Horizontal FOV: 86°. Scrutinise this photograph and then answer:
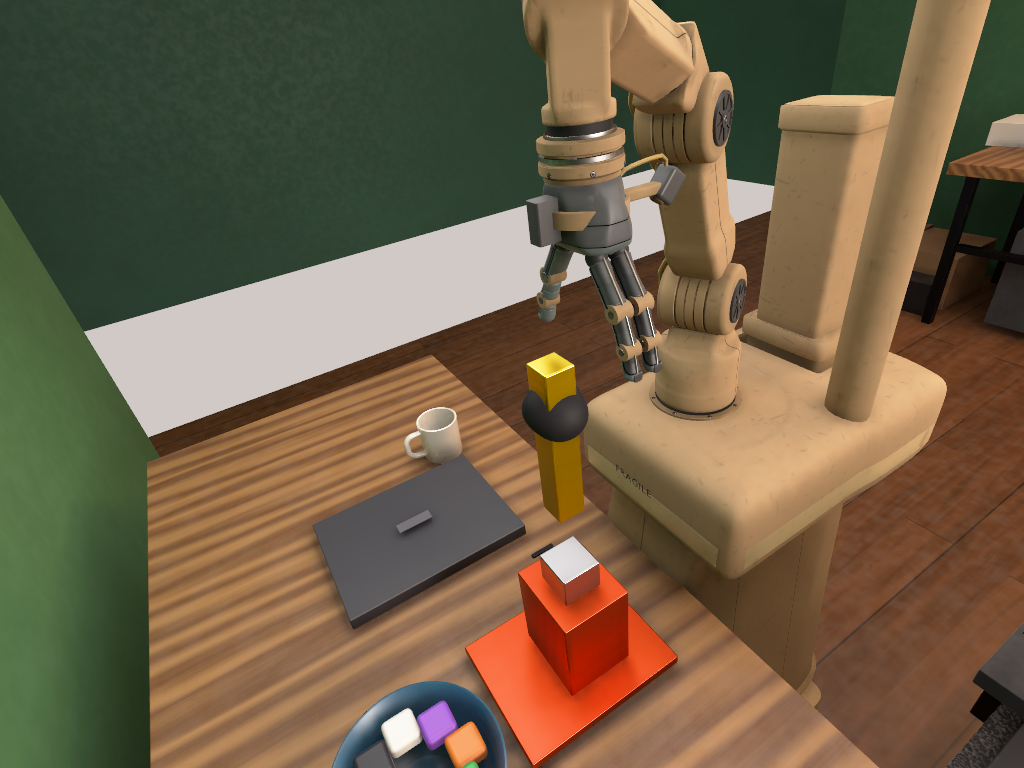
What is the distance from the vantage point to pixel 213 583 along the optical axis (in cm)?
89.9

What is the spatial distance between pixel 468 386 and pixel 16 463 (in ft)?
6.05

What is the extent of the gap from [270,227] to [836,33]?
465.6 cm

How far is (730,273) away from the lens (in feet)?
2.04

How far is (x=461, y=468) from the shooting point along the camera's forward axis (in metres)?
1.03

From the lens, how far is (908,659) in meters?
1.40

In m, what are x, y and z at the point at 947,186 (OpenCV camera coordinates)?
(2.486, -1.127, 3.111)

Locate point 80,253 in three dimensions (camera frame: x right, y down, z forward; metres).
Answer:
(-3.055, -0.924, 3.858)

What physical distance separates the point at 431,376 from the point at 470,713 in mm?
858

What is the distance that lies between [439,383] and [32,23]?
13.070 ft

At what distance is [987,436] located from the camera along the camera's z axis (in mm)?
2035

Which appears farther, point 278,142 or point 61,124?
point 278,142

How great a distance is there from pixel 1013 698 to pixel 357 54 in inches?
195.34

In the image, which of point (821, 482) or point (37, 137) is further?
point (37, 137)

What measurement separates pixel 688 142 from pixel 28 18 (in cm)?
459.2

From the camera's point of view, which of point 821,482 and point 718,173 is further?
point 821,482

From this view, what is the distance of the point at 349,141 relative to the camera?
14.613 feet

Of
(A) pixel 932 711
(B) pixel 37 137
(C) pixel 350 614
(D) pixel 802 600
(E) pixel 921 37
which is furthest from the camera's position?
(B) pixel 37 137

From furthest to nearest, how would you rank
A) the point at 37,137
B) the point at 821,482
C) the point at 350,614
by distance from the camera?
the point at 37,137
the point at 350,614
the point at 821,482

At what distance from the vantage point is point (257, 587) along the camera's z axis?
2.892ft

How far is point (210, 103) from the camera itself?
388.7cm

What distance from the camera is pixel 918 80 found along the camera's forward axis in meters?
0.48

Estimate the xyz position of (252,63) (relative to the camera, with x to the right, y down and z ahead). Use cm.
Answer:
(-186.5, -230.3, 391.6)
